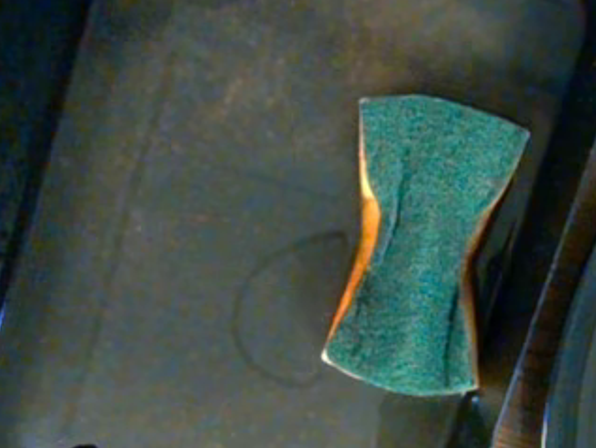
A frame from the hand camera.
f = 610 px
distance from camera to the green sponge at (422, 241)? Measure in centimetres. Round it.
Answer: ~19 centimeters
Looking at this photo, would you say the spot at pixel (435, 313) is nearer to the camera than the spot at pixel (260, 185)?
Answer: Yes
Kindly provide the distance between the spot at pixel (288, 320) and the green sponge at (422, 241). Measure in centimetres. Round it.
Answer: ~6 centimeters
